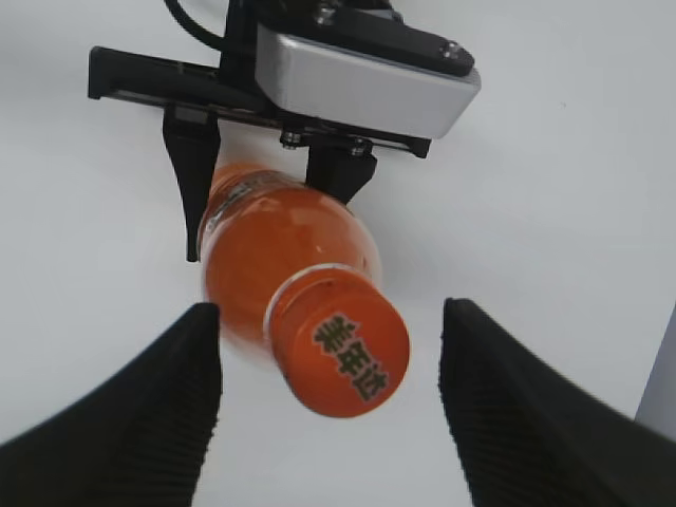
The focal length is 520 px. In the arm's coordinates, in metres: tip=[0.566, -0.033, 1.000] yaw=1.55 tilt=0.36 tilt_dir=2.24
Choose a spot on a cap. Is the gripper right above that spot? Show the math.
Cap: at (343, 354)
Going straight down, the gripper lands at: (335, 342)
Offset right in the picture ≈ 0.000 m
Offset up in the picture ≈ 0.000 m
Picture right, in the arm's axes = (cos(yaw), sin(yaw)) = (cos(1.55), sin(1.55)) = (0.021, 1.000)
Picture up, in the arm's axes = (-sin(yaw), cos(yaw)) = (-1.000, 0.021)
Move = offset right × picture right + offset up × picture up = 0.000 × (0.021, 1.000) + 0.000 × (-1.000, 0.021) = (0.000, 0.000) m
New position = tip + move = (0.566, -0.033) + (0.000, 0.000) = (0.566, -0.033) m
Length of the move = √(0.000² + 0.000²) = 0.000 m
Lined up (within 0.02 m)? 0.000 < 0.02, so yes
